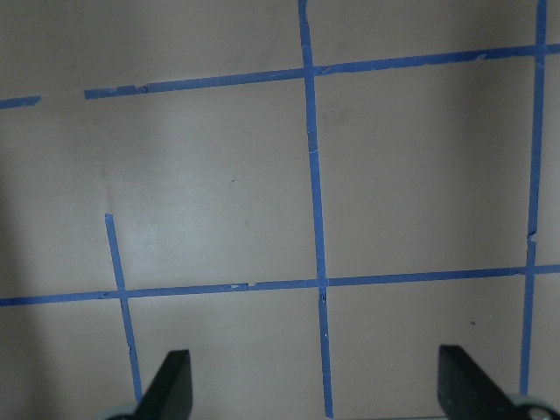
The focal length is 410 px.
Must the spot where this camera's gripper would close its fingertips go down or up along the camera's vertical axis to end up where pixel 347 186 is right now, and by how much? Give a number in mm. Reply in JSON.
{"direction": "up", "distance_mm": 84}

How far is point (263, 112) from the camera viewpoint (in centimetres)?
44.5

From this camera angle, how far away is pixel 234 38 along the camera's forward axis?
0.430 meters

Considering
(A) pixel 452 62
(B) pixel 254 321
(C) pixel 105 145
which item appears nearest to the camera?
(A) pixel 452 62

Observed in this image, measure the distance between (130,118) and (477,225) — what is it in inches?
16.01

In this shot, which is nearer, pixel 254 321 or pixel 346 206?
pixel 346 206

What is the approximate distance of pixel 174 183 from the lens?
1.538ft

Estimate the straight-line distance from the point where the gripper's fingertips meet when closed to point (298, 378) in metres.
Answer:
0.386

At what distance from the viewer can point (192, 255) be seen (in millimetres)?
486

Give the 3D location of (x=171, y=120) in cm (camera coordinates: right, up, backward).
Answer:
(-12.2, 10.0, -45.3)

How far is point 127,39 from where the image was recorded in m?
0.438

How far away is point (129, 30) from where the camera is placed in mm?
436

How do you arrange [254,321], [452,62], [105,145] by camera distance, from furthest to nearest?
[254,321], [105,145], [452,62]

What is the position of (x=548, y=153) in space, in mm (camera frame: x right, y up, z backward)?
(286, 61, -435)

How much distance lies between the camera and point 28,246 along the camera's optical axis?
19.61 inches

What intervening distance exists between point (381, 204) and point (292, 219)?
0.101 metres

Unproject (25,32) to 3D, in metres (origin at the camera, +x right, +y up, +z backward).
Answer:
(-0.281, 0.195, -0.443)

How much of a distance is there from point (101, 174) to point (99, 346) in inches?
8.77

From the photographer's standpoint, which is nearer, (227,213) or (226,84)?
(226,84)

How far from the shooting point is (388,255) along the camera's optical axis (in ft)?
1.545

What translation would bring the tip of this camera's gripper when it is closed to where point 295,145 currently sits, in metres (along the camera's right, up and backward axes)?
(0.003, 0.129, -0.290)

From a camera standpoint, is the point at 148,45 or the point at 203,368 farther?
the point at 203,368

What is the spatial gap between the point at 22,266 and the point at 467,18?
584 mm

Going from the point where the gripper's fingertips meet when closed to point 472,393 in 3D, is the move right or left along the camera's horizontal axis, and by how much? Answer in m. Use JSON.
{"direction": "right", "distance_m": 0.044}

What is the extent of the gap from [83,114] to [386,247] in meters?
0.376

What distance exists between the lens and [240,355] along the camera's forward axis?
512 millimetres

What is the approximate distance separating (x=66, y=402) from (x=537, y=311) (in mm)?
609
